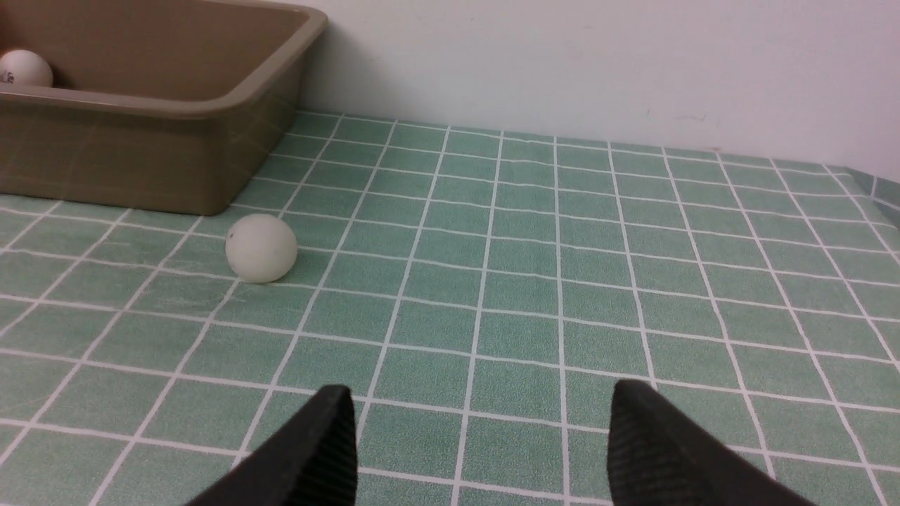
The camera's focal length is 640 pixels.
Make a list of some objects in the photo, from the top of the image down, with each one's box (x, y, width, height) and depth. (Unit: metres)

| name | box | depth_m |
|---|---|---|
| brown box | [0, 0, 327, 215] | 0.358 |
| white ball | [0, 50, 53, 37] | 0.520 |
| white ball | [225, 214, 72, 69] | 0.358 |

